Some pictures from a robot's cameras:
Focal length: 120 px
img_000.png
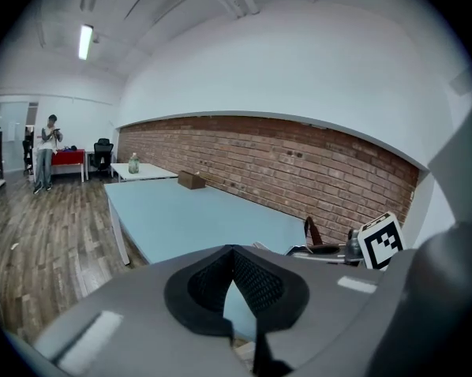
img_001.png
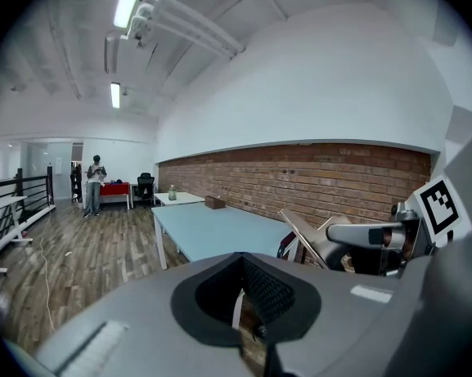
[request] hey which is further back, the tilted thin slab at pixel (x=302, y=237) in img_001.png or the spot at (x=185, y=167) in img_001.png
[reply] The spot at (x=185, y=167) in img_001.png sits farther back.
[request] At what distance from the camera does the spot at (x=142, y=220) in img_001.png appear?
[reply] The depth is 241.1 cm.
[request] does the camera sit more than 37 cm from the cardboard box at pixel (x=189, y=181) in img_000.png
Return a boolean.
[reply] True
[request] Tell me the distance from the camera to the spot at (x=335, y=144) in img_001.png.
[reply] It's about 70.3 cm away.
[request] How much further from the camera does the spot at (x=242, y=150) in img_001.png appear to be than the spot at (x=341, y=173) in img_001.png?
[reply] The spot at (x=242, y=150) in img_001.png is farther by 61.1 cm.
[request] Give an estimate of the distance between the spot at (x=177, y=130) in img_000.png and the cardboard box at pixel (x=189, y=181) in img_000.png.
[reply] It comes to 80.7 cm.
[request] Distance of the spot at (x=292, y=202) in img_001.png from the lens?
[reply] The spot at (x=292, y=202) in img_001.png sits about 94.3 cm away.
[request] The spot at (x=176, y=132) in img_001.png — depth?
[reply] Depth: 229.8 cm.
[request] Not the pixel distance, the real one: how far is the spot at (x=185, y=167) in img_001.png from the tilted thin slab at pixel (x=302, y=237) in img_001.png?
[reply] ~242.7 cm
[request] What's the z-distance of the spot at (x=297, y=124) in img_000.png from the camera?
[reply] About 73.2 cm.
